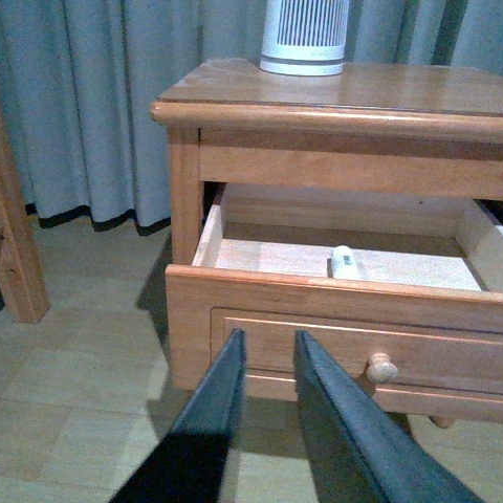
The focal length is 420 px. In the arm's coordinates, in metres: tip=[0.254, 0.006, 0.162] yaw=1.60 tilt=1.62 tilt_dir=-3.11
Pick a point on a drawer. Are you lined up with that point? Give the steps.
Drawer: at (366, 330)
Going straight down, the gripper lands: below the picture
Gap right in the picture ≈ 0.109 m
Gap up in the picture ≈ 0.196 m
Picture right, in the arm's axes = (cos(yaw), sin(yaw)) = (cos(1.60), sin(1.60)) = (-0.029, 1.000)
Picture up, in the arm's axes = (-sin(yaw), cos(yaw)) = (-1.000, -0.029)
Move = gap right · picture right + gap up · picture up = 0.109 · (-0.029, 1.000) + 0.196 · (-1.000, -0.029) = (-0.199, 0.103) m
New position = tip + move = (0.254, 0.006) + (-0.199, 0.103) = (0.055, 0.109) m
Distance to move = √((-0.199)² + 0.103²) = 0.224 m
Lined up (within 0.02 m)? 0.224 ≥ 0.02, so no
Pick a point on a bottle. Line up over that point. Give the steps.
Bottle: at (344, 263)
Going straight down, the gripper lands: below the picture
Gap right in the picture ≈ 0.132 m
Gap up in the picture ≈ 0.349 m
Picture right, in the arm's axes = (cos(yaw), sin(yaw)) = (cos(1.60), sin(1.60)) = (-0.029, 1.000)
Picture up, in the arm's axes = (-sin(yaw), cos(yaw)) = (-1.000, -0.029)
Move = gap right · picture right + gap up · picture up = 0.132 · (-0.029, 1.000) + 0.349 · (-1.000, -0.029) = (-0.353, 0.122) m
New position = tip + move = (0.254, 0.006) + (-0.353, 0.122) = (-0.099, 0.128) m
Distance to move = √((-0.353)² + 0.122²) = 0.373 m
Lined up already (within 0.02 m)? 0.373 ≥ 0.02, so no
